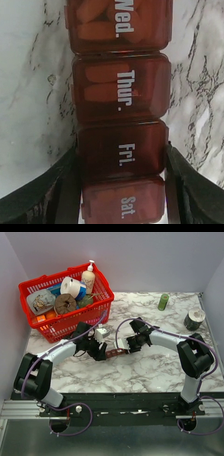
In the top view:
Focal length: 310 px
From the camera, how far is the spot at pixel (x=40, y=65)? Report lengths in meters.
0.136m.

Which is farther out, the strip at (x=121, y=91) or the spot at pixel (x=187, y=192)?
The strip at (x=121, y=91).

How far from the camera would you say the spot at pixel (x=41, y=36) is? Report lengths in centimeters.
13.1cm.

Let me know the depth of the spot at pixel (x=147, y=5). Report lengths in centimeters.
11.2cm.

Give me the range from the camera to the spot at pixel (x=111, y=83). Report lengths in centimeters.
12.0cm.

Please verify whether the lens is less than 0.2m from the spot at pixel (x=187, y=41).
Yep.

